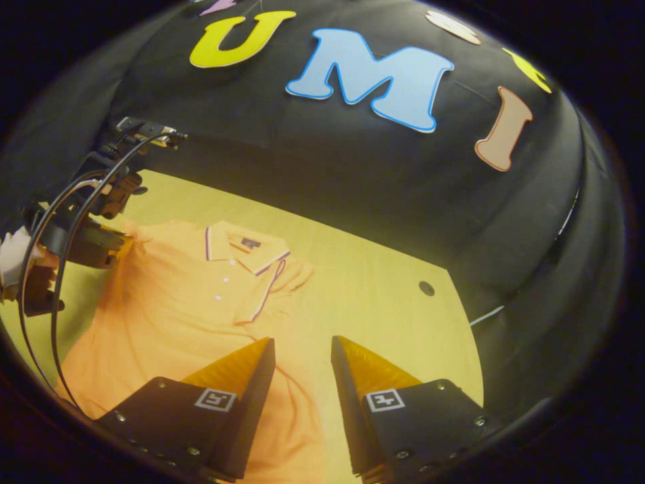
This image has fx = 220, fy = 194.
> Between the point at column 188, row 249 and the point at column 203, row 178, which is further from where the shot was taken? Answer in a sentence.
Between the point at column 203, row 178 and the point at column 188, row 249, the more distant from the lens is the point at column 203, row 178.
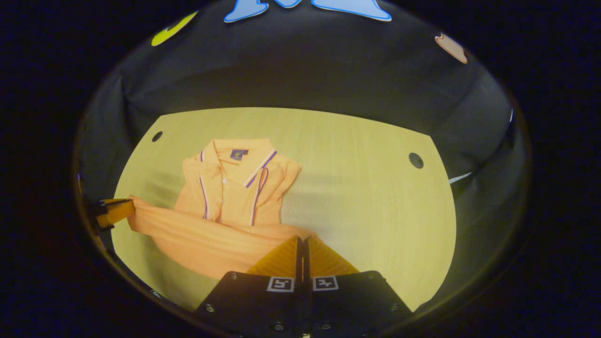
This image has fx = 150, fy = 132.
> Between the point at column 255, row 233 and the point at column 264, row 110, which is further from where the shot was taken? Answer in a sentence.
Between the point at column 264, row 110 and the point at column 255, row 233, the more distant from the lens is the point at column 264, row 110.
